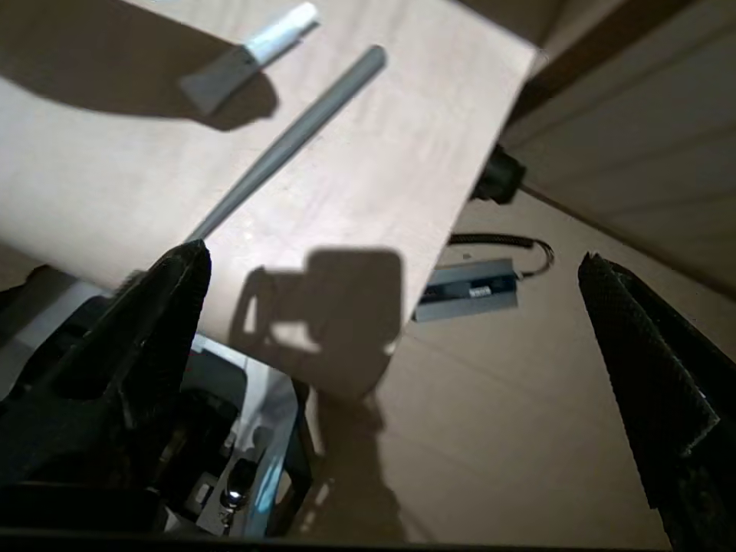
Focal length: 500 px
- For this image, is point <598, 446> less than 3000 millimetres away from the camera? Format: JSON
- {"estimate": true}
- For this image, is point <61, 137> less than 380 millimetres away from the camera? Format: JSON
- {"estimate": true}
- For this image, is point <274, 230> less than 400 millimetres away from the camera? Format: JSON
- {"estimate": true}
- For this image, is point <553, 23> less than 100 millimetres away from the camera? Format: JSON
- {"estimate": false}
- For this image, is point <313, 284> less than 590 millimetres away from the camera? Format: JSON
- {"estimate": true}
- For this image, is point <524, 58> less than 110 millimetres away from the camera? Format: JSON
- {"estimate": false}
